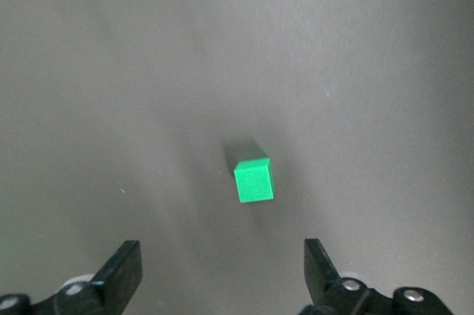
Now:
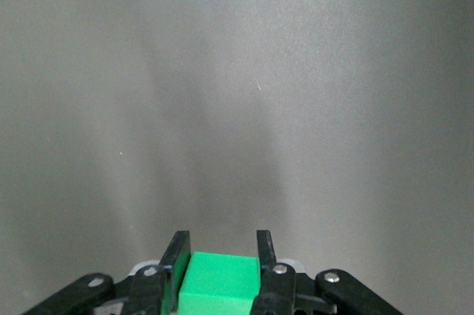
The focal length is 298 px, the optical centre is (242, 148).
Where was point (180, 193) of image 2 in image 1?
[274, 198]
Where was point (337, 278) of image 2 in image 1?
on the gripper
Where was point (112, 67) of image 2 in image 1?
[201, 104]
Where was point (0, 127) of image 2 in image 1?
[121, 170]
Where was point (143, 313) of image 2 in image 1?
on the gripper
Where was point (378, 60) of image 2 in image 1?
[430, 48]
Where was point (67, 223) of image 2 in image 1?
[183, 240]
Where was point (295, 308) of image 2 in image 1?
on the gripper
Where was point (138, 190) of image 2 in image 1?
[238, 202]
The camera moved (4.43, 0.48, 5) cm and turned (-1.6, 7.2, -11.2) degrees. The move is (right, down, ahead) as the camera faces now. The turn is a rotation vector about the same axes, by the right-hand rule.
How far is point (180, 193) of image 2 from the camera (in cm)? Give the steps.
Match in image 1: (274, 198)
Lens distortion: small
With the camera's turn undone = (274, 198) rotated by (1.6, -7.2, 11.2) degrees = (227, 191)
Disparity in x = 227 - 180 = 47 px
Pixels from centre = 227 - 242 = -15 px
Depth = (focal length * move right - pixels from centre * move ahead) / disparity = (298 * 4.43 - (-15) * 5) / 47 = (1320.14 - (-75)) / 47 = 1395.14 / 47 = 29.7 cm
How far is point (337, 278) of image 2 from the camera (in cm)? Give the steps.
Match in image 1: it moves with the camera, so can't triangulate
Estimated depth: about 10.7 cm
